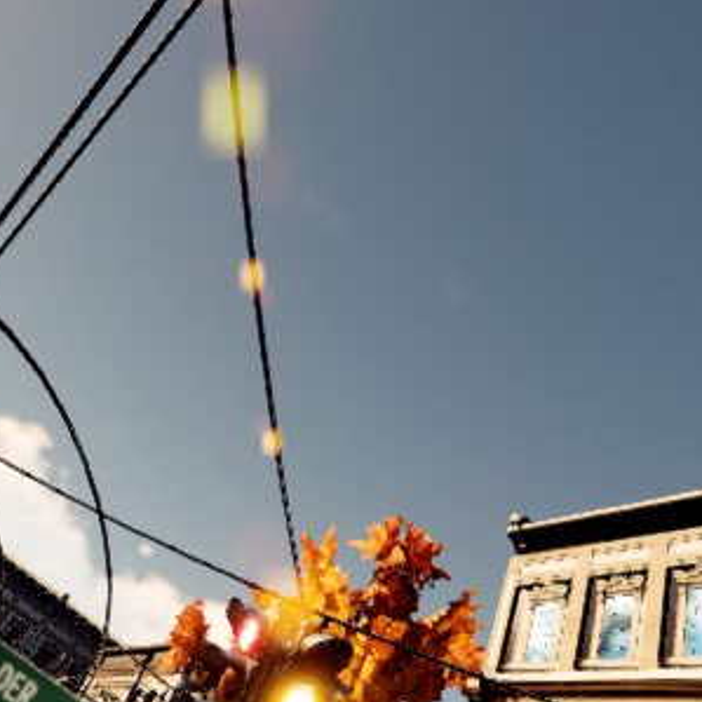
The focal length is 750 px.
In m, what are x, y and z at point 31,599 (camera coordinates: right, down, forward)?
(-14.01, 10.91, 30.96)

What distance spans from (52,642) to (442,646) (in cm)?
2450

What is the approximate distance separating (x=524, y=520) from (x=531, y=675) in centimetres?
406

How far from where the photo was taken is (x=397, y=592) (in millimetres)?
13023

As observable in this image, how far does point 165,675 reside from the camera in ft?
81.9

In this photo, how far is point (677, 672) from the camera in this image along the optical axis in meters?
13.0

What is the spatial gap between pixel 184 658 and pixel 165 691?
13.6 meters

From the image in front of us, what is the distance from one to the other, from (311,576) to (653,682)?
20.2 feet

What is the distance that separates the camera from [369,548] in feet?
44.7

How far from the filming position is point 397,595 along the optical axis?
13014 mm

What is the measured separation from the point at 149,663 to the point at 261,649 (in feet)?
82.9

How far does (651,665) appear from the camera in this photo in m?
13.6

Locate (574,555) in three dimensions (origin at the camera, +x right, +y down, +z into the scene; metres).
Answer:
(4.66, 4.44, 16.72)

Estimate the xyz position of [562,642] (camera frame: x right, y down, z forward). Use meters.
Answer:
(4.09, 5.86, 15.44)

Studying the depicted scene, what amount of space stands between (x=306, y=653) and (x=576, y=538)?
46.8ft

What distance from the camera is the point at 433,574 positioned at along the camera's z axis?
13.2m

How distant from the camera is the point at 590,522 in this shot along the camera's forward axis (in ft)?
55.1

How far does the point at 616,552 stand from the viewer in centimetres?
1606
